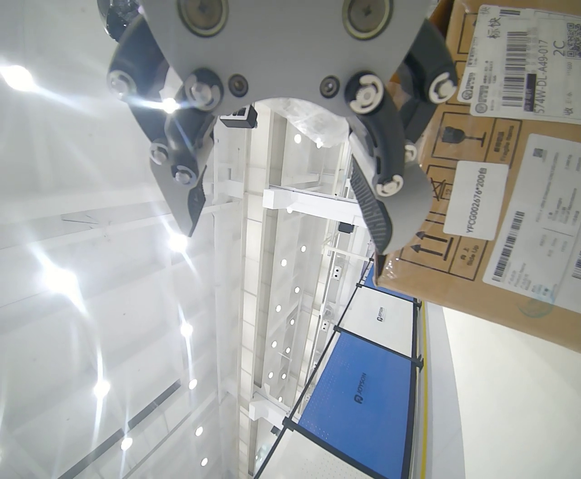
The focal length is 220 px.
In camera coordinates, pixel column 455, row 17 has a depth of 13.3 cm.
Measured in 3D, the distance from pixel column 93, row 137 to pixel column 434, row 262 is 466.9 cm.
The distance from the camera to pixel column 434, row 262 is 13.9 cm.
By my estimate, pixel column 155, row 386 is 466.4 cm from the camera.
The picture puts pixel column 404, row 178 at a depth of 8.5 cm.
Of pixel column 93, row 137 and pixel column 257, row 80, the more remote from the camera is pixel column 93, row 137.
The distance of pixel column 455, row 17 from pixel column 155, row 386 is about 642.9 cm.
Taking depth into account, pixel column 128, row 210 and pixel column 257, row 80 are 483.3 cm apart.
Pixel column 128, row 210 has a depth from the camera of 392.8 cm.
